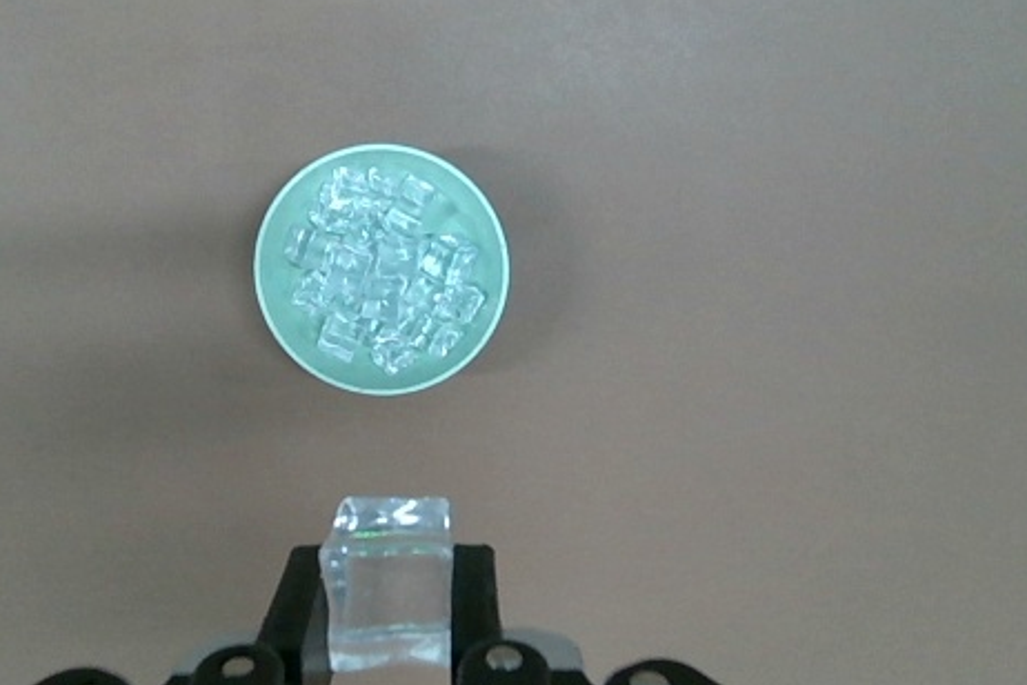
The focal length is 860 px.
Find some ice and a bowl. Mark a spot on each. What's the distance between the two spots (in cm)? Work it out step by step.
Ice: at (385, 554), depth ≈ 14.1 cm
Bowl: at (459, 210), depth ≈ 48.4 cm
Offset across the image ≈ 8.6 cm
Depth offset = 48.4 − 14.1 = 34.3 cm
Distance = √(offset across the image² + depth offset²) = √(8.6² + 34.3²) = 35.4 cm
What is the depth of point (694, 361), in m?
0.516
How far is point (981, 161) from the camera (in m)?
0.492
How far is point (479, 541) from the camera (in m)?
0.538
